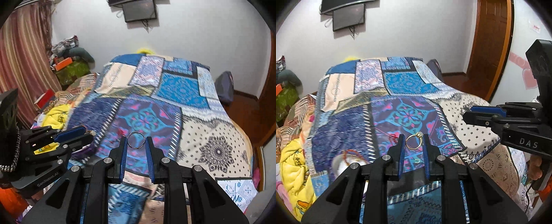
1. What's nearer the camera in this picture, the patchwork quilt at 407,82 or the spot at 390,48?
the patchwork quilt at 407,82
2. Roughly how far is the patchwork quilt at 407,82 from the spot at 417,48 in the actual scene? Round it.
109 centimeters
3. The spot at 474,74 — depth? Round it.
176 centimeters
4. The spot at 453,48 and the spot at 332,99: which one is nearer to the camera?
the spot at 332,99
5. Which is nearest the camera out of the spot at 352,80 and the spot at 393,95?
the spot at 393,95
